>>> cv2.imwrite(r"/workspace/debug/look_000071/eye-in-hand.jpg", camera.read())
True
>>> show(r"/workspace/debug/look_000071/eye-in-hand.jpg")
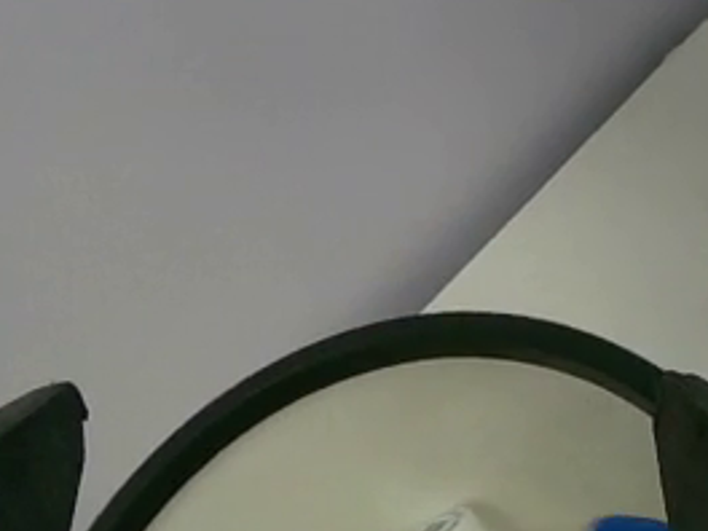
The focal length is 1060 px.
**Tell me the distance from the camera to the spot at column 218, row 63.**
48.9 centimeters, roughly.

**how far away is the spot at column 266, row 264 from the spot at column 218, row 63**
Roughly 11.3 centimeters in a straight line.

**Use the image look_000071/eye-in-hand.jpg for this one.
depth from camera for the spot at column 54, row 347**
I'd estimate 50.6 centimeters.

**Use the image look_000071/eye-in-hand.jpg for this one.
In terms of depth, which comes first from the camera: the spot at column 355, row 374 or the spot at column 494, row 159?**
The closer one is the spot at column 355, row 374.

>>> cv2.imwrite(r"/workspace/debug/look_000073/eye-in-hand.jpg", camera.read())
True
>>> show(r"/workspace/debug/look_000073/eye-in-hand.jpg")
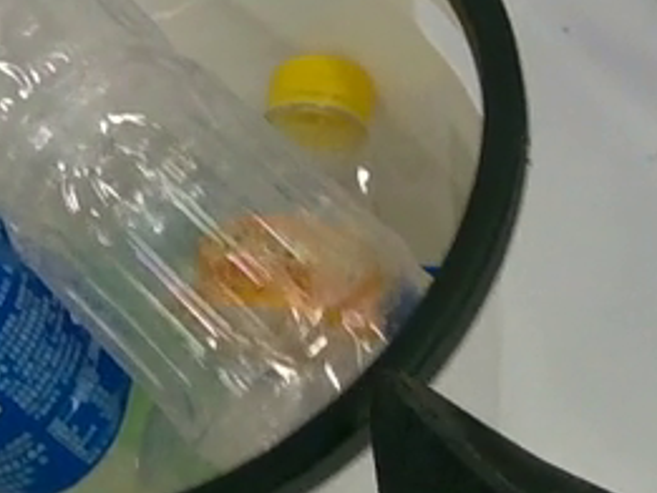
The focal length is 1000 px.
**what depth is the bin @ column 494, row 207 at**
Around 19.4 centimeters.

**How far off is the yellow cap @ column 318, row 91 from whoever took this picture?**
About 30.0 centimeters from the camera.

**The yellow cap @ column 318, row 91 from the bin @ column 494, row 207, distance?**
I'd say 11.8 centimeters.

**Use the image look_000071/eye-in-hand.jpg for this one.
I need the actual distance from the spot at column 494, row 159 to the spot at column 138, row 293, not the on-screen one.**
Approximately 22.0 centimeters.

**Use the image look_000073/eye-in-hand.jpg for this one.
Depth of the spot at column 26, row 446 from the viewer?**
Around 24.5 centimeters.

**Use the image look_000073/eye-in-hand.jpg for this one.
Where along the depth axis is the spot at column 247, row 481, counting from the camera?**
I'd estimate 17.7 centimeters.

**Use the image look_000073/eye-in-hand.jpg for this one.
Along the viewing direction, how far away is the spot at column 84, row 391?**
The depth is 25.4 centimeters.

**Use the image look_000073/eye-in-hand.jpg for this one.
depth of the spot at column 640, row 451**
Around 40.8 centimeters.

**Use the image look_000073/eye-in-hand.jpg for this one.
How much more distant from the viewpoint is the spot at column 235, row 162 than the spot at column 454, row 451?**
12.1 centimeters, approximately.

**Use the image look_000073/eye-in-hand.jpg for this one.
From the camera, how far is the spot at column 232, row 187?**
Depth: 23.1 centimeters.

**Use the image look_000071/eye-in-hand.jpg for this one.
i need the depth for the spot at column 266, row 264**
It's roughly 55.2 centimeters from the lens.

